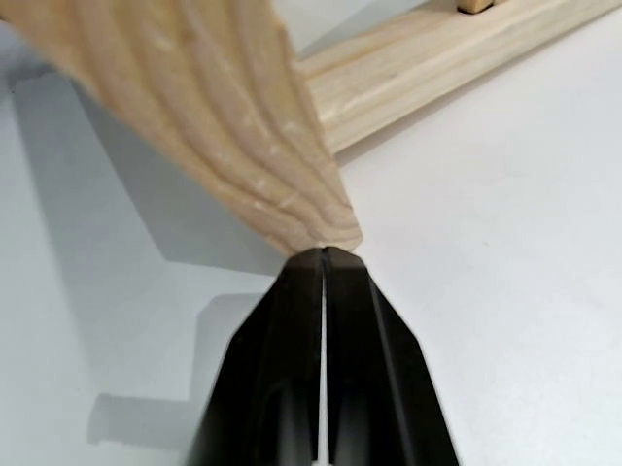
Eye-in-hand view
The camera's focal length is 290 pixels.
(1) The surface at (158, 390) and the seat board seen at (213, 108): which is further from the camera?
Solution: The surface at (158, 390)
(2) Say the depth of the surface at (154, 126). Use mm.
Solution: ~63 millimetres
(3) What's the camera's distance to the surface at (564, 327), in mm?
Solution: ~97 millimetres
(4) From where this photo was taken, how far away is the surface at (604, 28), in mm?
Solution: ~148 millimetres
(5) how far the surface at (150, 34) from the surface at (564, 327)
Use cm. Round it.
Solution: ~14 centimetres
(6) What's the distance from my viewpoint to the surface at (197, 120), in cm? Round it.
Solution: ~7 centimetres
